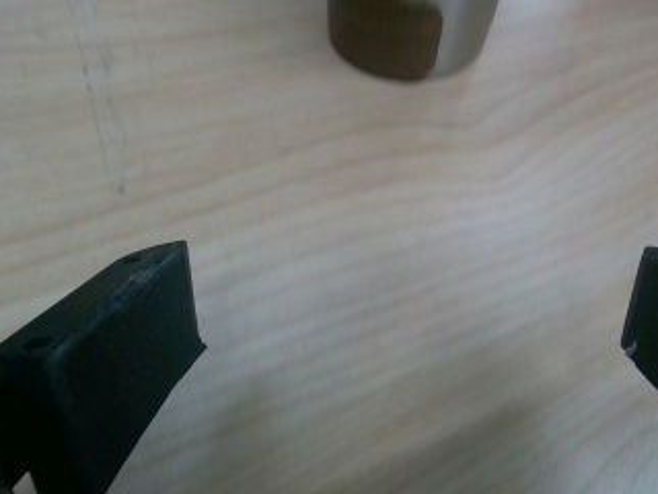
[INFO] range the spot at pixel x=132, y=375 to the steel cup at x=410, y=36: 14cm.
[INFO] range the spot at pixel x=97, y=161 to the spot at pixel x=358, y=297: 10cm.
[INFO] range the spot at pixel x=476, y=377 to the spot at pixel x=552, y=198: 7cm.
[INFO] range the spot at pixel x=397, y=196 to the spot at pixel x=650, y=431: 10cm.
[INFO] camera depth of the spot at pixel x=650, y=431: 11cm.
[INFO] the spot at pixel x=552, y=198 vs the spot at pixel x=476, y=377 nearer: The spot at pixel x=476, y=377.
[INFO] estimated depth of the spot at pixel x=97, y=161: 16cm.
